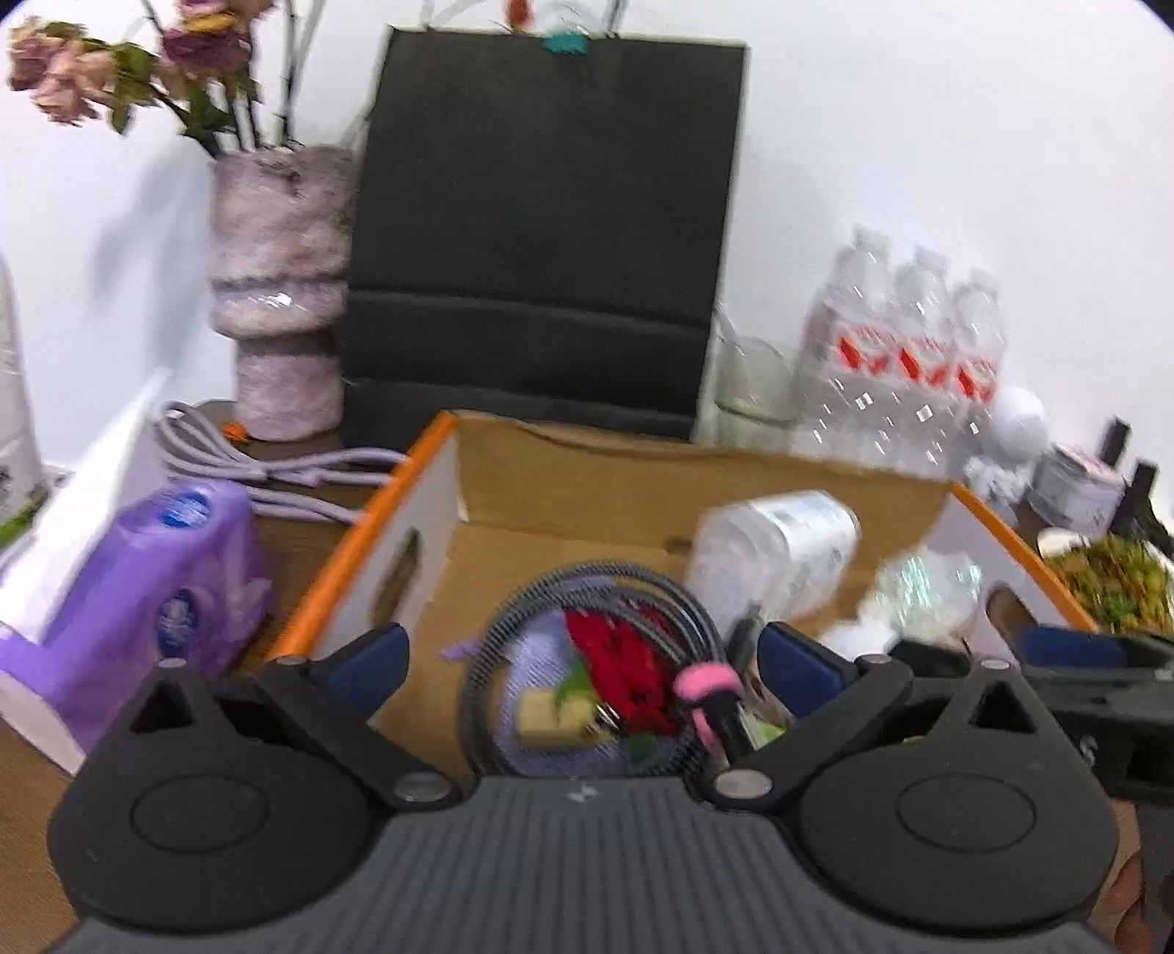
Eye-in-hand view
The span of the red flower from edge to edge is 2.3 centimetres.
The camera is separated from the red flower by 16.3 centimetres.
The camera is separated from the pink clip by 15.0 centimetres.
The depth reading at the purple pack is 15.4 centimetres.
